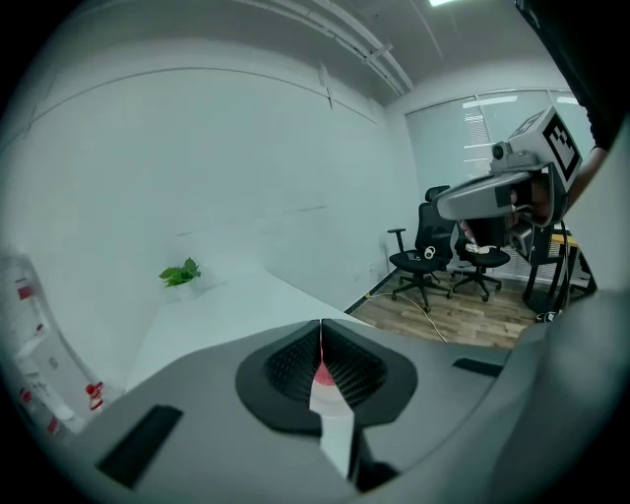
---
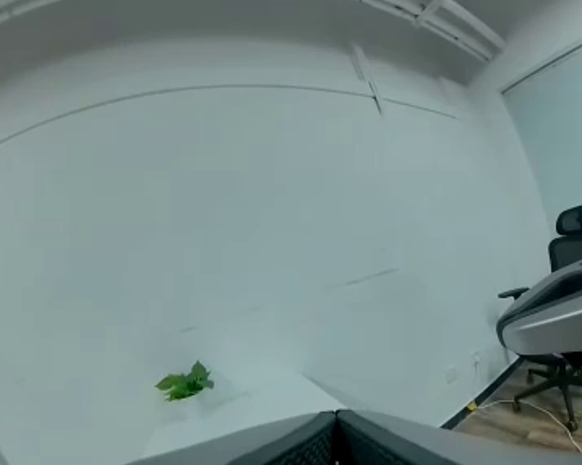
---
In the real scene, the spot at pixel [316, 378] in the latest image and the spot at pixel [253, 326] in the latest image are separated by 352 millimetres, point to point.
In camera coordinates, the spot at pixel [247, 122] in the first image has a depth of 688 millimetres.
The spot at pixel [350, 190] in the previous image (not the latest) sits 1287 millimetres from the camera.
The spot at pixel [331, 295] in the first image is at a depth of 1257 millimetres.
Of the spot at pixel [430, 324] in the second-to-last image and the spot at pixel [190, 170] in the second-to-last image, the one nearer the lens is the spot at pixel [190, 170] in the second-to-last image.
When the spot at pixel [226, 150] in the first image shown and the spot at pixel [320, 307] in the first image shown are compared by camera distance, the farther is the spot at pixel [226, 150] in the first image shown.
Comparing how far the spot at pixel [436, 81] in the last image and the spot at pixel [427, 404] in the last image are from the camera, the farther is the spot at pixel [436, 81] in the last image.
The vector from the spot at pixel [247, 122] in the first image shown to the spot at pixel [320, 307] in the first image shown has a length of 1081 millimetres.
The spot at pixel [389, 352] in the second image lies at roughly 1015 millimetres from the camera.
